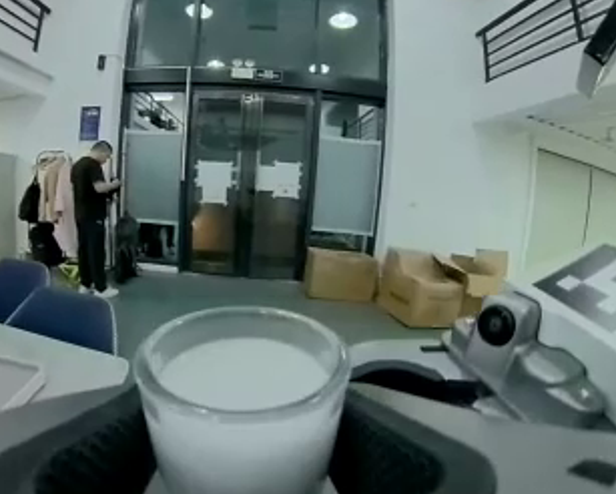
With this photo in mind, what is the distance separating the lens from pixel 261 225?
12.690 feet

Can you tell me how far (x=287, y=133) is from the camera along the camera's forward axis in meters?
3.735

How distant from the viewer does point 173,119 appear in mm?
3430

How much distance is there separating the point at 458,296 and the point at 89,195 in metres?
3.600

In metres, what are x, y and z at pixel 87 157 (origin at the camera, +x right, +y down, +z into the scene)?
(-1.957, -0.821, 2.199)

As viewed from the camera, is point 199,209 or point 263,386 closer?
point 263,386

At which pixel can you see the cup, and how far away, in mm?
[241, 426], 67 mm

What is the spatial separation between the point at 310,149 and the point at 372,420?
395.0cm

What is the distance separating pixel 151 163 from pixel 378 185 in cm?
299.9

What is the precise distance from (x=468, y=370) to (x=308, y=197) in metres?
3.827

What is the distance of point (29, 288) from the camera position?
83.4 cm

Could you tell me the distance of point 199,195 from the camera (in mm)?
3658

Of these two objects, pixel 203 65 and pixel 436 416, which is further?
pixel 203 65

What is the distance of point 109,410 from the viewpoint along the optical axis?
73 mm

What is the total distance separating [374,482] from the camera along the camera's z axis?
0.085m

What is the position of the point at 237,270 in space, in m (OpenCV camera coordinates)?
(-0.917, 0.309, 3.910)

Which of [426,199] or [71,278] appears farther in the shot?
[426,199]

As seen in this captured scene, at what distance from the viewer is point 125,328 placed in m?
2.146
